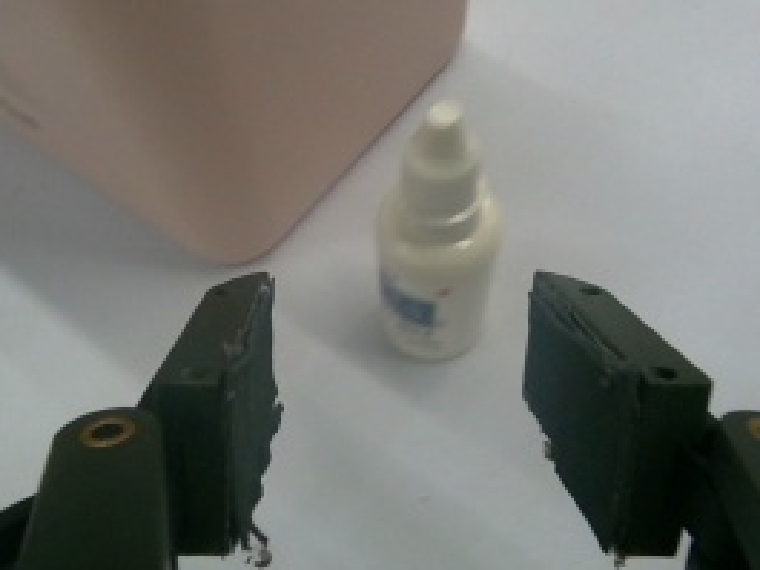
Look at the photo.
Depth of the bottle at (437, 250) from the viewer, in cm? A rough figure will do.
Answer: The camera is 14 centimeters from the bottle at (437, 250).
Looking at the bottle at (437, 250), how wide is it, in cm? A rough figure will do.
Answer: Best guess: 3 centimeters.
